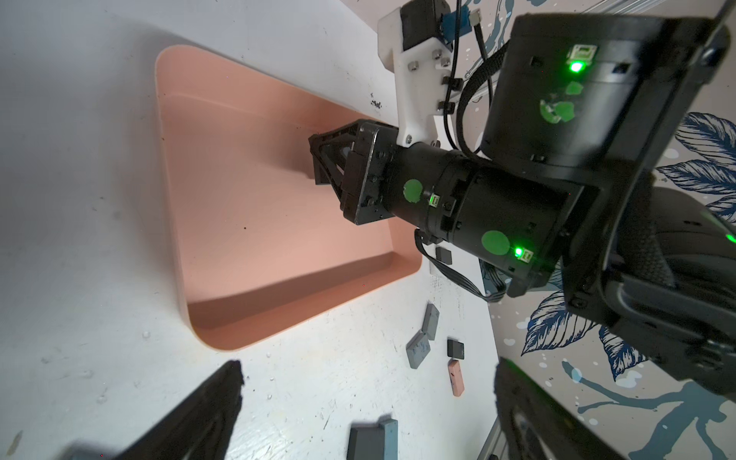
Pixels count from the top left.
Euclidean distance the surface at [480, 353] to the surface at [513, 73] ... 21.5 in
sensor-to-surface at [636, 39] distance ... 3.5 in
the surface at [126, 102] depth estimate ... 6.7 in
the surface at [600, 66]-the surface at [480, 353] closer to camera ... the surface at [600, 66]
the surface at [611, 258] depth estimate ... 4.7 in
range to the surface at [135, 389] ... 5.9 in
